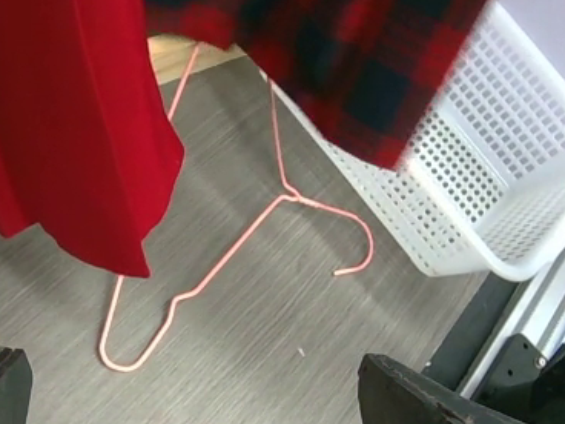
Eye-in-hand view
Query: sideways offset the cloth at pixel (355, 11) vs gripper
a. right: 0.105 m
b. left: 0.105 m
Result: a. right: 0.105 m
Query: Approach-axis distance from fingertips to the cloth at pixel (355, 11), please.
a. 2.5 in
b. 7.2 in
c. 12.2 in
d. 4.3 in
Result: c. 12.2 in
